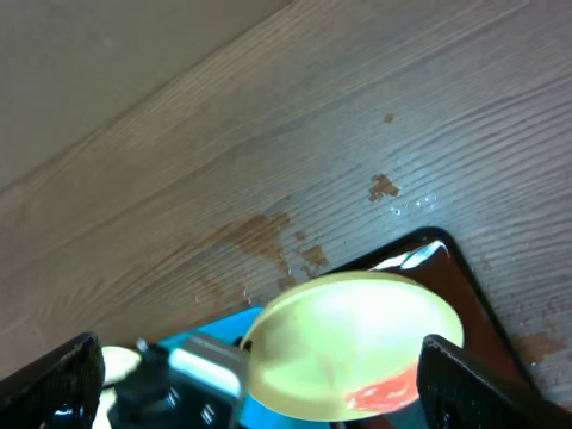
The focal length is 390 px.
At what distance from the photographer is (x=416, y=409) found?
42.4 centimetres

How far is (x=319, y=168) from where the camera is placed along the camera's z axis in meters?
0.499

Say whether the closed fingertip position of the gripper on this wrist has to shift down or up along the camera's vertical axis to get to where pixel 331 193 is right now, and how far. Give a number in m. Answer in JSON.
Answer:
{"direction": "up", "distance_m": 0.061}

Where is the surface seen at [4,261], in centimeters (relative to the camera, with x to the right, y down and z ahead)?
(-55.2, 9.2, 71.4)

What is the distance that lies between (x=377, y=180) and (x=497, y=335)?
0.205 metres

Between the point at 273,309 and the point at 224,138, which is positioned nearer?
the point at 273,309

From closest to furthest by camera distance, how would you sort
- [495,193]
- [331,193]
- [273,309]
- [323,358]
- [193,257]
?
[273,309]
[323,358]
[495,193]
[331,193]
[193,257]

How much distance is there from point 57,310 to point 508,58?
0.753 meters

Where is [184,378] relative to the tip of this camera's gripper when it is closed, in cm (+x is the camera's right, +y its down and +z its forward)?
(-4.3, 4.7, 9.3)

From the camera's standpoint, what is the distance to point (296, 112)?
0.520 metres

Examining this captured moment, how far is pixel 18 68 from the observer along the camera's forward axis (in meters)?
0.484

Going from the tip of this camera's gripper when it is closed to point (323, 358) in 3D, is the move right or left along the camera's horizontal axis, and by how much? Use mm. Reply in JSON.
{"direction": "right", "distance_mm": 39}

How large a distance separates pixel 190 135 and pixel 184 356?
1.467ft

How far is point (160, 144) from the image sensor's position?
60.1 cm

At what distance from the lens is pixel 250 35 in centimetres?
55.9

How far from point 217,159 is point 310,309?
12.52 inches

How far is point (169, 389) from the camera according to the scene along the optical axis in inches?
7.50

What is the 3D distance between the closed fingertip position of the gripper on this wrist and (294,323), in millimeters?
228

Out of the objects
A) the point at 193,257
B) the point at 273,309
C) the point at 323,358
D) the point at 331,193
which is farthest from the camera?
the point at 193,257

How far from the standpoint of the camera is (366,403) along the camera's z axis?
1.165 feet

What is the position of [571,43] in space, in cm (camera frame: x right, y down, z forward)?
(29.2, -17.6, 41.4)

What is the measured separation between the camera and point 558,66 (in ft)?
1.365

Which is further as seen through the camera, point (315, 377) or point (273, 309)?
point (315, 377)

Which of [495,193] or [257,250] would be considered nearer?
[495,193]

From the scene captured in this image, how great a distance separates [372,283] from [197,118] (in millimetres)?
402

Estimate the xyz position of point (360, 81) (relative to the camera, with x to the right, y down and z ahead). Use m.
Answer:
(0.093, -0.167, 0.493)

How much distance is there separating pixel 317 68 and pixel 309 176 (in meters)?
0.146
